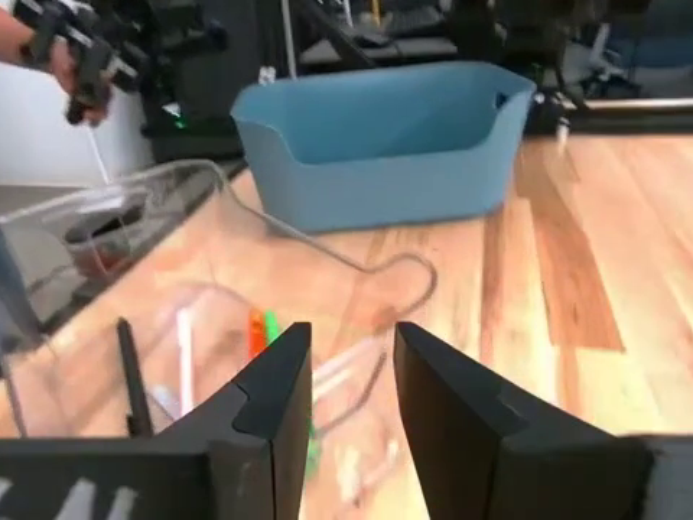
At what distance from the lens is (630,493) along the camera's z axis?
0.04 meters

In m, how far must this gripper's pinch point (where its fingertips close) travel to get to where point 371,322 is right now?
0.24

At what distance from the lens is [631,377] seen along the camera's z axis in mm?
288

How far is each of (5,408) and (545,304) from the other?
0.38 m

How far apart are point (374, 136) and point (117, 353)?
37.9cm

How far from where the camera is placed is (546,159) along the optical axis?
60.4 centimetres

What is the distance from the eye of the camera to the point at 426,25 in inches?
45.99

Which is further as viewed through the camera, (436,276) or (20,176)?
(20,176)

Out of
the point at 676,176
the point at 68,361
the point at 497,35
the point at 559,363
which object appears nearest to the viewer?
the point at 559,363

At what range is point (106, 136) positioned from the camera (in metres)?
2.97

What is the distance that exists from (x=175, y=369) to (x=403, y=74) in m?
0.40

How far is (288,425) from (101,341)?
332mm

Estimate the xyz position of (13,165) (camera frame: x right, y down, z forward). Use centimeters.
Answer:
(-240.0, -68.3, 319.6)

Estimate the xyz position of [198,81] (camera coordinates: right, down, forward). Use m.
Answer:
(-0.273, -0.328, 0.845)

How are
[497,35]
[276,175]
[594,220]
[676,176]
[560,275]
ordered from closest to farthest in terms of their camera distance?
[560,275], [276,175], [594,220], [676,176], [497,35]

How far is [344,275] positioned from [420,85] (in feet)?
0.87

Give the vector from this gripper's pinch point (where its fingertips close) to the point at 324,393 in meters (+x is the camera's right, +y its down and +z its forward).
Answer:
(-0.017, 0.064, 0.181)

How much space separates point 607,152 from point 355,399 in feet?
1.68

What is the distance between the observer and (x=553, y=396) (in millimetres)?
280

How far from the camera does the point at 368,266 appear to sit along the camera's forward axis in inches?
16.28

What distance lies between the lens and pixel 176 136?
83.7 cm

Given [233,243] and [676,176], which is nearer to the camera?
[233,243]

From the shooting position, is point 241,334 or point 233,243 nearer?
point 241,334

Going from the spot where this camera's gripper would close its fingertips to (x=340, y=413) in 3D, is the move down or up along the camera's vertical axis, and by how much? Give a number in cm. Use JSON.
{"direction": "down", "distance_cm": 7.2}

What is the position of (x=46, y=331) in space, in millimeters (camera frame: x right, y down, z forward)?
(-241, 57, 359)

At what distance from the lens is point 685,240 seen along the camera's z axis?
0.42 metres

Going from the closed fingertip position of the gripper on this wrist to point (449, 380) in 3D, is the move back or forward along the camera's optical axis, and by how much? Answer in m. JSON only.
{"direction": "back", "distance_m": 0.033}
